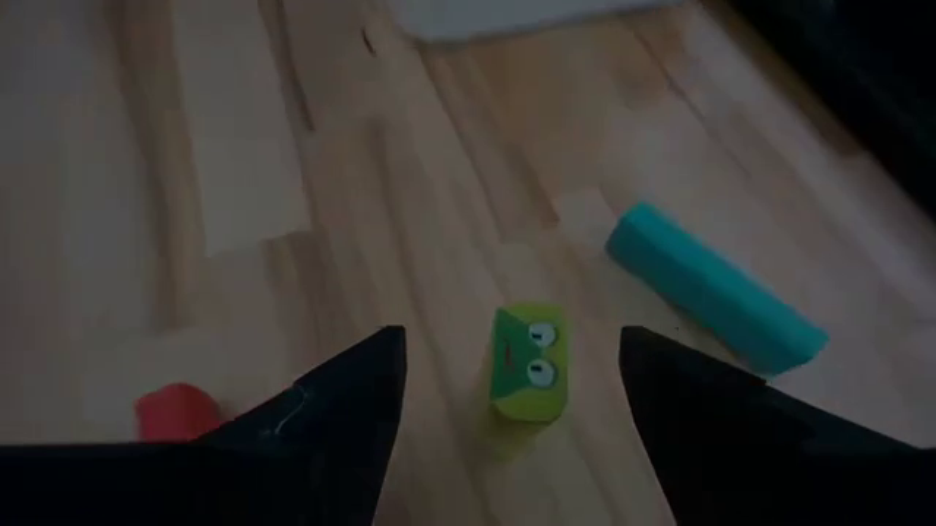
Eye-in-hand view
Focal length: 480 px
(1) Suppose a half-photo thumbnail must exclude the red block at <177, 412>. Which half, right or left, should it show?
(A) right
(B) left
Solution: A
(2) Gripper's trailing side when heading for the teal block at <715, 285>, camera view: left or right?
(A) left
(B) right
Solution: A
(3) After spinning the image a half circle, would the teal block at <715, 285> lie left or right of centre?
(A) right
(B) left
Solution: B
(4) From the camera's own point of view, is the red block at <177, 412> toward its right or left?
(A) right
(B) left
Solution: B
